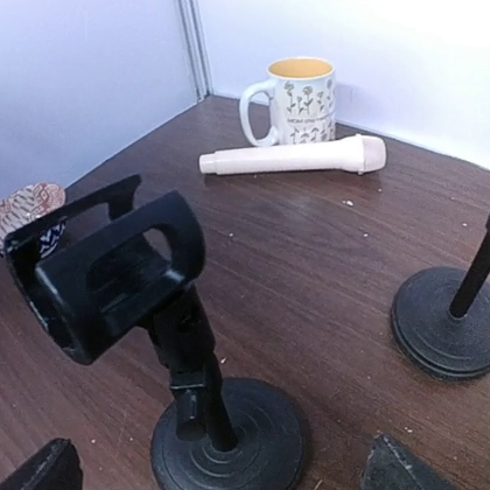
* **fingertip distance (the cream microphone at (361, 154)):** 42 centimeters
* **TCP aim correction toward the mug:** Right: 10 centimeters, up: 9 centimeters
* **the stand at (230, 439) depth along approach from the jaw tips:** 11 centimeters
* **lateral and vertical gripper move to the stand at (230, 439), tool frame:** Right: 1 centimeter, down: 12 centimeters
